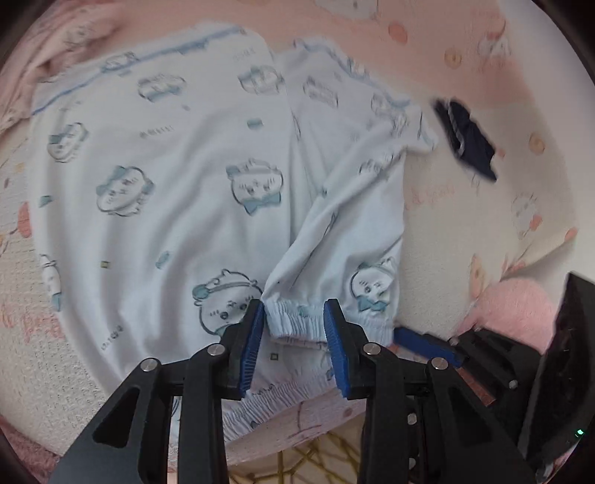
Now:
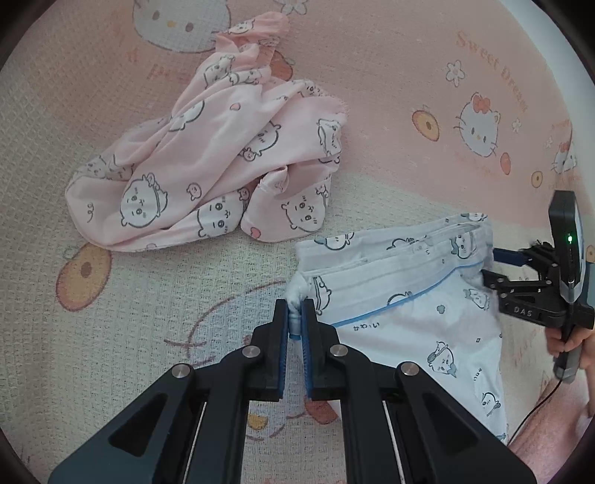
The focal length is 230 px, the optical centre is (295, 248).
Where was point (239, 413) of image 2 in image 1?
on the gripper
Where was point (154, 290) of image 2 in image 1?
out of view
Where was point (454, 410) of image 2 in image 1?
on the gripper
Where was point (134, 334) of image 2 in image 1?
out of view
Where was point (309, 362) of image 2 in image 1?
on the gripper
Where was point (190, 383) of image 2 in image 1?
on the gripper
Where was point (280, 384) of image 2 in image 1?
on the gripper
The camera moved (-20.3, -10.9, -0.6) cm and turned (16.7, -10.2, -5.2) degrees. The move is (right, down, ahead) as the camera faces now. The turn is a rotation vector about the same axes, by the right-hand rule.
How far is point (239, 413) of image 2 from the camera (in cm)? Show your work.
Match in image 1: it moves with the camera, so can't triangulate
Depth ≈ 5.2 cm
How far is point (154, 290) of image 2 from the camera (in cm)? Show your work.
Match in image 1: out of view, so can't triangulate
Depth ≈ 12.2 cm
